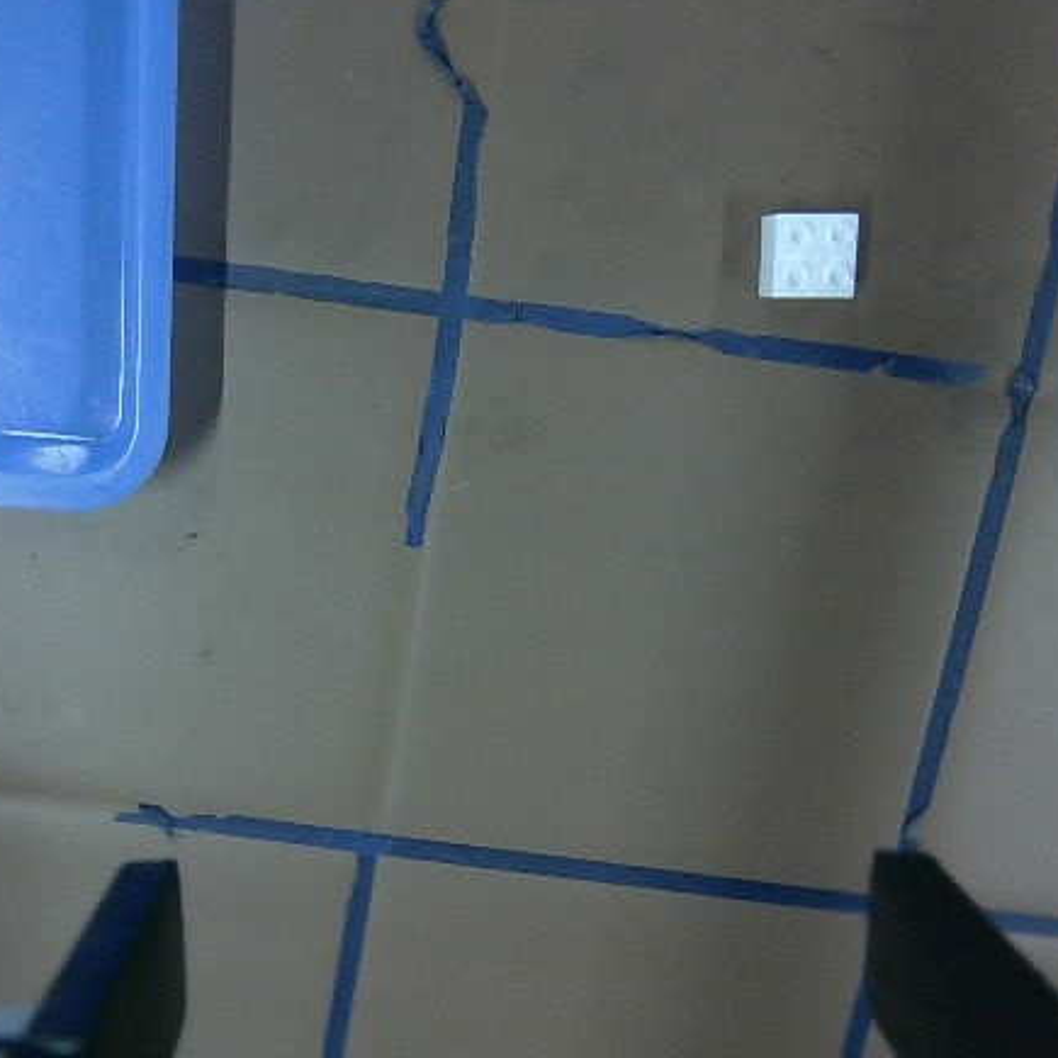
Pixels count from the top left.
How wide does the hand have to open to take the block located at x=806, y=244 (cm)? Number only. 3.6
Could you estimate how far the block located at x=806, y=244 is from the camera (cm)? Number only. 43.1
